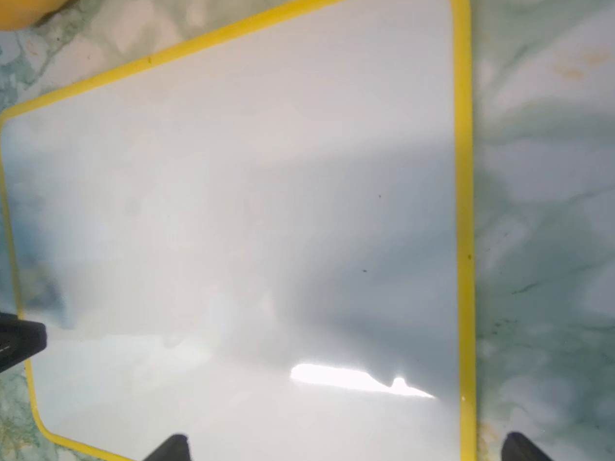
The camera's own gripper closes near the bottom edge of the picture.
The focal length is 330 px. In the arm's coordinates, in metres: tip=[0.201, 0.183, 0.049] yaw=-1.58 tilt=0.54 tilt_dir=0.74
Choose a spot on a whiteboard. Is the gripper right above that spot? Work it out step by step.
Whiteboard: at (232, 188)
Going straight down, the gripper lands at: (373, 392)
Offset right in the picture ~ -0.067 m
Offset up in the picture ~ 0.079 m
Picture right, in the arm's axes = (cos(yaw), sin(yaw)) = (cos(-1.58), sin(-1.58)) = (-0.009, -1.000)
Picture up, in the arm's axes = (-sin(yaw), cos(yaw)) = (1.000, -0.009)
Move = offset right * picture right + offset up * picture up = -0.067 * (-0.009, -1.000) + 0.079 * (1.000, -0.009) = (0.080, 0.066) m
Target = tip + move = (0.201, 0.183) + (0.080, 0.066) = (0.281, 0.249) m
Distance to move = sqrt(0.080**2 + 0.066**2) = 0.104 m
Lined up (within 0.02 m)? 0.104 >= 0.02, so no
